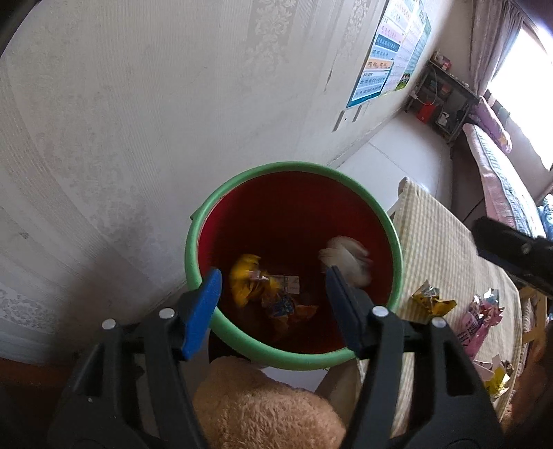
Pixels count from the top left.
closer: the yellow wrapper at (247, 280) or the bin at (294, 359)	bin
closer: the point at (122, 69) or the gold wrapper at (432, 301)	point at (122, 69)
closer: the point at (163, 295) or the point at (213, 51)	point at (213, 51)
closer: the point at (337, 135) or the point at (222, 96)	point at (222, 96)
